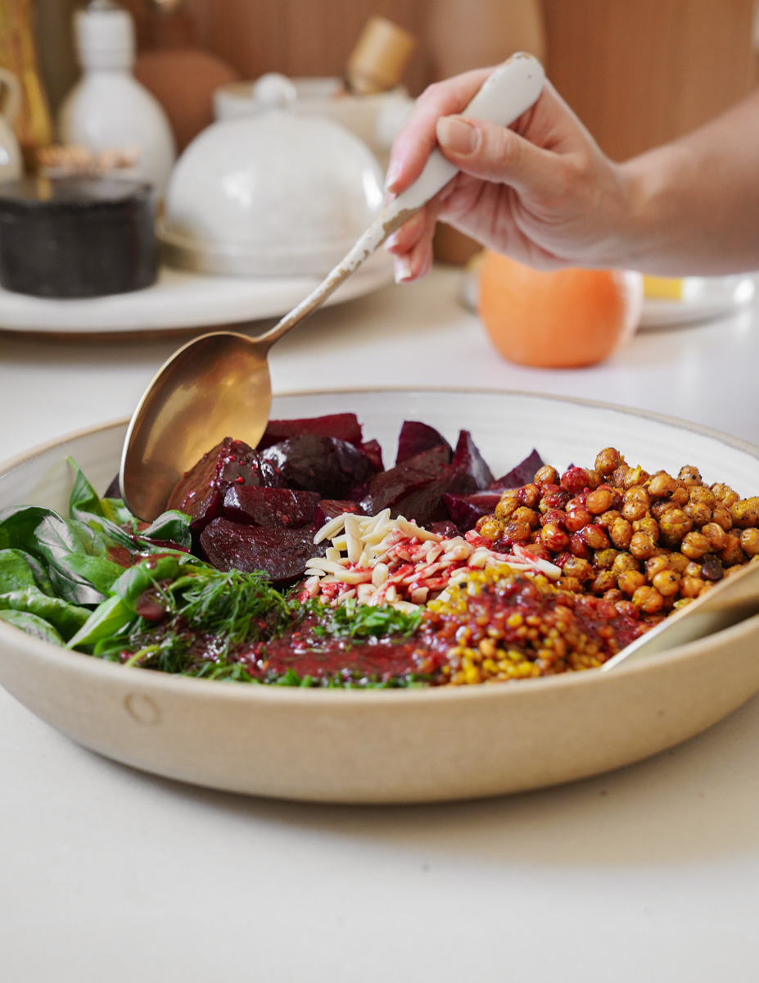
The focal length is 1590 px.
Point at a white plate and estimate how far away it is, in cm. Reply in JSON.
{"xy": [699, 301], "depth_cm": 97.9}
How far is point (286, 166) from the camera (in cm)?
91.4
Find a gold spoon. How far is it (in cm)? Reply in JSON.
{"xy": [241, 367], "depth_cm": 69.5}
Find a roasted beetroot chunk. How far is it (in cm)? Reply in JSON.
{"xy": [259, 550], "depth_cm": 60.6}
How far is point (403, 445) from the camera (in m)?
0.688
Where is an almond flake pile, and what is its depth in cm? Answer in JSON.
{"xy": [398, 562], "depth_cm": 58.8}
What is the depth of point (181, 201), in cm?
94.0
